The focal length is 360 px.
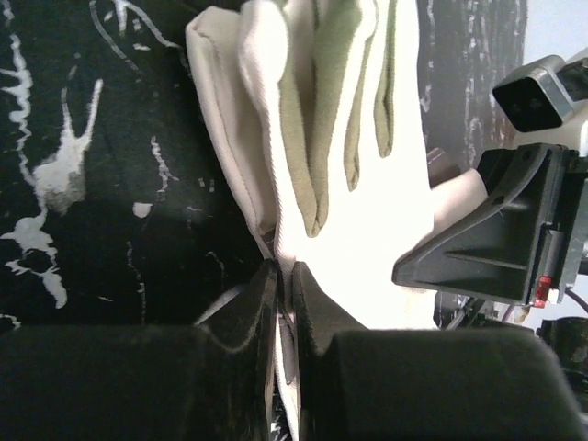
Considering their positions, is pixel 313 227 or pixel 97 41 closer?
pixel 97 41

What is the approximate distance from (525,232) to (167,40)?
8.81 inches

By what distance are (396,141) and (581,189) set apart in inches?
4.60

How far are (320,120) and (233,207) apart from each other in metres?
0.05

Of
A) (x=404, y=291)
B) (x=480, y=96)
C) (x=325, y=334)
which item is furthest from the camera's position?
(x=480, y=96)

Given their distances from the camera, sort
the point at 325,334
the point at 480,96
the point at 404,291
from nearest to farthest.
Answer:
1. the point at 325,334
2. the point at 404,291
3. the point at 480,96

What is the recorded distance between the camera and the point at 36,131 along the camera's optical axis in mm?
92

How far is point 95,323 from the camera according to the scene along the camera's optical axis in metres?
0.11

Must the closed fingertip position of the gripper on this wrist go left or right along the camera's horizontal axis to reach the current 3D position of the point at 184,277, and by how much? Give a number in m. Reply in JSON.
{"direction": "left", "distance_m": 0.036}

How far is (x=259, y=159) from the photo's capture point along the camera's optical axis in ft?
0.45

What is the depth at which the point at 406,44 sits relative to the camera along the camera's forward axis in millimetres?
176

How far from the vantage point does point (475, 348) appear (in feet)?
0.11

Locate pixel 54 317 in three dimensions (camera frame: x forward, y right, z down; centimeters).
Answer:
(9.9, -6.5, 2.6)

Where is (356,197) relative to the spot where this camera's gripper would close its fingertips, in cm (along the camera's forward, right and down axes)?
(3.4, 3.6, -3.2)

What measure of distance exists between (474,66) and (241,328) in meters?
0.39

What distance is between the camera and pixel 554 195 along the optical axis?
0.22 metres

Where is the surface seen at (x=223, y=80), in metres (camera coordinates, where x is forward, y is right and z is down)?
(0.124, -0.022, -0.049)

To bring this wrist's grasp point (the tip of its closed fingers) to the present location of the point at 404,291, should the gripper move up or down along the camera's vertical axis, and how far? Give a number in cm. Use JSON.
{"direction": "down", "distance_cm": 2.5}

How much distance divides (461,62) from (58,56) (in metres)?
0.34

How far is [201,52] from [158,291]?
81 millimetres

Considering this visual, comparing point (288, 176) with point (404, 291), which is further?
point (404, 291)

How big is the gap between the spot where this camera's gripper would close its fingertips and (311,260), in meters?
0.02

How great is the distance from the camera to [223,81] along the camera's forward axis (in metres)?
0.12

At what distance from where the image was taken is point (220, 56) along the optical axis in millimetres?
122

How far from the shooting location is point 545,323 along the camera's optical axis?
40.8 centimetres

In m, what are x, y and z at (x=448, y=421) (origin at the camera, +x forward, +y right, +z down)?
(0.029, 0.013, 0.016)

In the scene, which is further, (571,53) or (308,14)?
(571,53)
